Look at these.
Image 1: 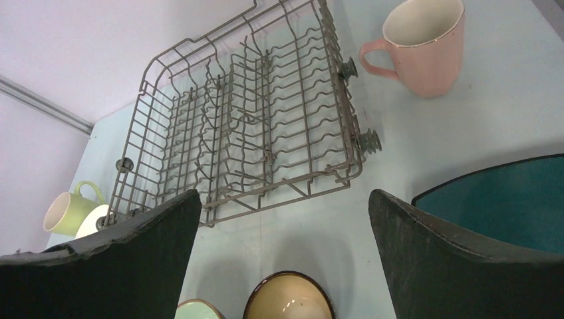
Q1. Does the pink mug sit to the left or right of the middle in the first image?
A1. right

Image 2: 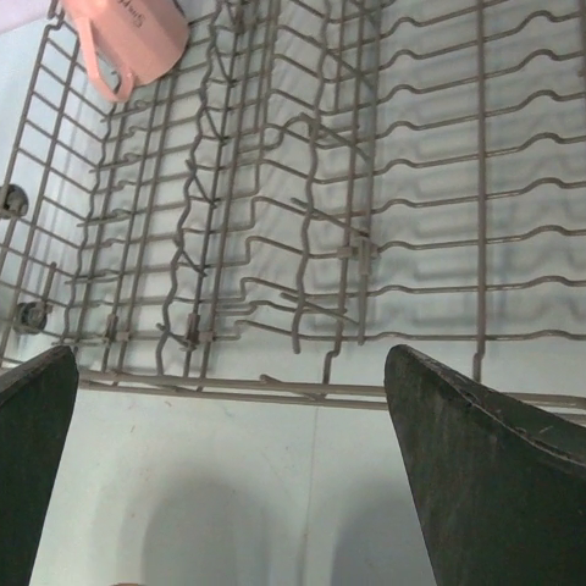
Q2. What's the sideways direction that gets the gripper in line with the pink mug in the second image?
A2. left

